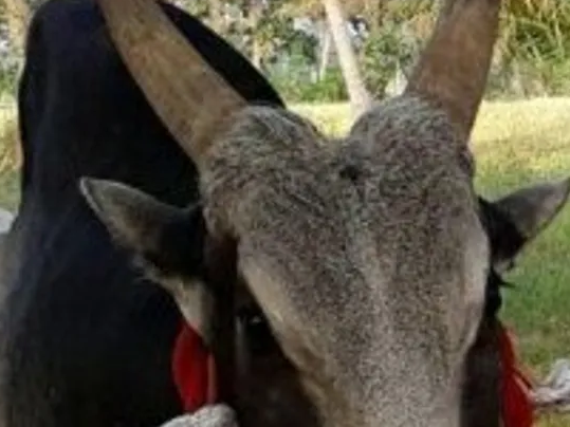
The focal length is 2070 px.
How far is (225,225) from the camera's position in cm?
263

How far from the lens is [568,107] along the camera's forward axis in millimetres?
30815

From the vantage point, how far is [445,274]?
8.23 ft

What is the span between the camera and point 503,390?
265cm

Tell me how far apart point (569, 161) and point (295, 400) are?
1790 centimetres

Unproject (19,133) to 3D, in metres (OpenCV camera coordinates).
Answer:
(-0.52, -0.16, 4.08)

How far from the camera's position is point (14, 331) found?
3.31m

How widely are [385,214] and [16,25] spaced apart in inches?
661

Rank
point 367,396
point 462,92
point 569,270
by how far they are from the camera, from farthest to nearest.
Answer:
1. point 569,270
2. point 462,92
3. point 367,396

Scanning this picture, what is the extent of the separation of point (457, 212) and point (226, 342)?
0.34m

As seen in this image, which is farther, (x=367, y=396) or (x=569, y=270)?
(x=569, y=270)

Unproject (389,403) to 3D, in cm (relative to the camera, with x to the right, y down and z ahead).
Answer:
(12, 22, 240)

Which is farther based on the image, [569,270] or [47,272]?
[569,270]

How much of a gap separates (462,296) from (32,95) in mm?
1564

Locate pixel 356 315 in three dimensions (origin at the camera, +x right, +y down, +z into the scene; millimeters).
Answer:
(85, 121, 2445)

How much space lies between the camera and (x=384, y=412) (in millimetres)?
2398

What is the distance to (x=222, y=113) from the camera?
279 cm

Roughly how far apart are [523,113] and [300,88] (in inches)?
192

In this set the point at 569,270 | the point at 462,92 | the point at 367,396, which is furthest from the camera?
the point at 569,270

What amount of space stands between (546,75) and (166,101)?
15.9m

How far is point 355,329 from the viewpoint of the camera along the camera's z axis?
8.00ft

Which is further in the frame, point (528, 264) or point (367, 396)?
point (528, 264)

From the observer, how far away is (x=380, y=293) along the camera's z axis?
246cm
